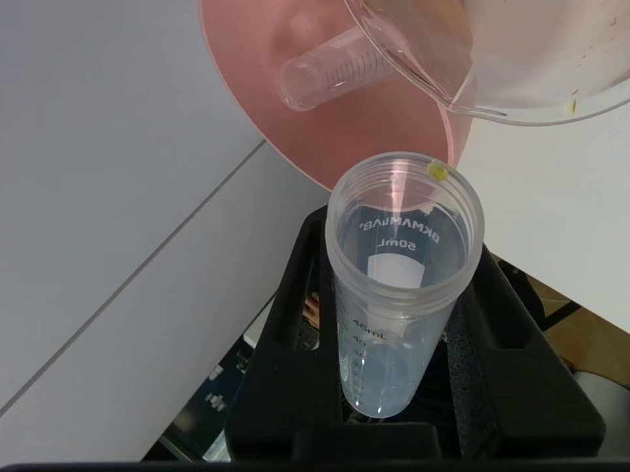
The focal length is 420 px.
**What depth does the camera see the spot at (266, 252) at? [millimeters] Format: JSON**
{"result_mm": 612}

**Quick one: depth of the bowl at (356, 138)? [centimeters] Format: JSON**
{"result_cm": 27}

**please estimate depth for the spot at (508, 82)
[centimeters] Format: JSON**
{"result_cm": 11}

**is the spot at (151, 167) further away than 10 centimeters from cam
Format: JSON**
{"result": true}

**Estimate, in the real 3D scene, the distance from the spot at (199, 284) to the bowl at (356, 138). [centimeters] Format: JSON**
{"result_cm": 30}

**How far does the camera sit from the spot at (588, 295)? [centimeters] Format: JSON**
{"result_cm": 31}

